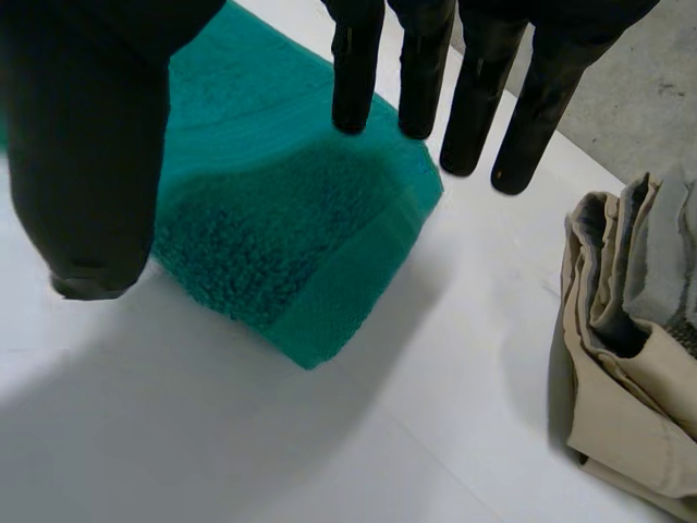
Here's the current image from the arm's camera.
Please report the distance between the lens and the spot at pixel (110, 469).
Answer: 10.4cm
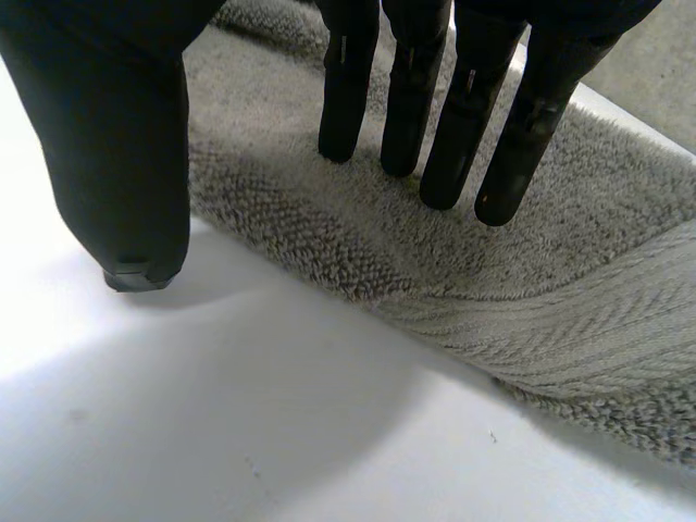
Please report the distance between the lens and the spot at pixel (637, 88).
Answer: 59.0cm
